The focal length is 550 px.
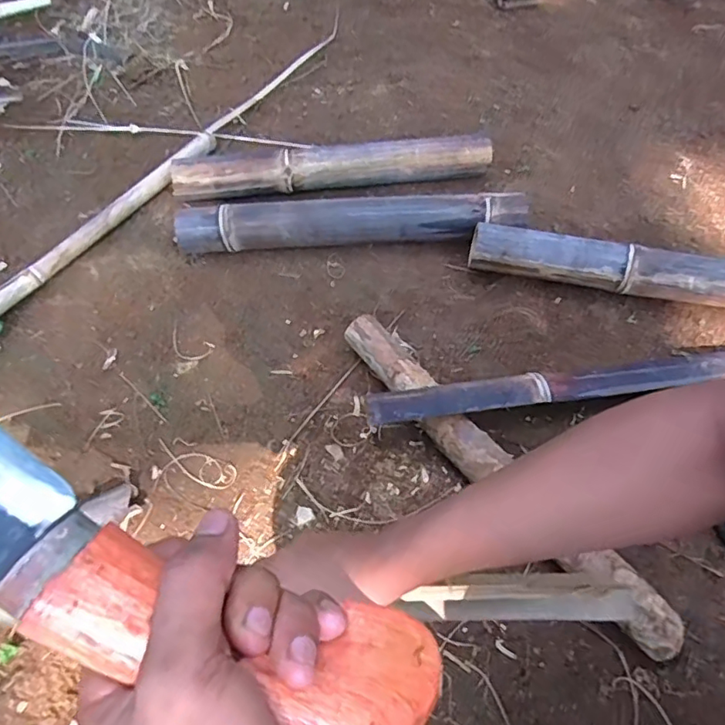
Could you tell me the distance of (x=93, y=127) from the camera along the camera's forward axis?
1.235m

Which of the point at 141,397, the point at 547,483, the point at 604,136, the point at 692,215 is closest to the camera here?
the point at 547,483

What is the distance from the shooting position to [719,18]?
1505 millimetres

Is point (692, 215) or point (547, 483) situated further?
point (692, 215)

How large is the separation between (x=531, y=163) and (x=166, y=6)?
116.2 cm

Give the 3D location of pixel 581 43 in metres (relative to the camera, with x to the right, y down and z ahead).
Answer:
(0.570, -0.828, 1.431)

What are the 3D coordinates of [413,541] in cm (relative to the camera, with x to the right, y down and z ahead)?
(3.4, 11.8, 36.5)

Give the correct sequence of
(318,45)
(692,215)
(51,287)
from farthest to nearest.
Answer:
1. (318,45)
2. (692,215)
3. (51,287)

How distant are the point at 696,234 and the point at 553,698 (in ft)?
2.983

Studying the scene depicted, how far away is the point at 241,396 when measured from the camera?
88.6cm

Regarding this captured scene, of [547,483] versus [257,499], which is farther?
[257,499]

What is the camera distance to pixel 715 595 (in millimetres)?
700

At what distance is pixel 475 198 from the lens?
1.018 m

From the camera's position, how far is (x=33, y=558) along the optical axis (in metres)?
0.177

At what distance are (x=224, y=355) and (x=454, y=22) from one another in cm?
119.7

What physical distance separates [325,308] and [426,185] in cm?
38.9

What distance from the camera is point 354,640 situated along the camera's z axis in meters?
0.206

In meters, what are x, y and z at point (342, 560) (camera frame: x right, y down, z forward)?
(-0.014, 0.136, 0.379)

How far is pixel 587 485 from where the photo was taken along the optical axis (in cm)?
34.5

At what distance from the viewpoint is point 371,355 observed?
34.41 inches

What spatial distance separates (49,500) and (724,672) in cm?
77.9

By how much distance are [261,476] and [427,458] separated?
0.245 meters

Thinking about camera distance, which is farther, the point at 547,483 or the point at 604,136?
the point at 604,136
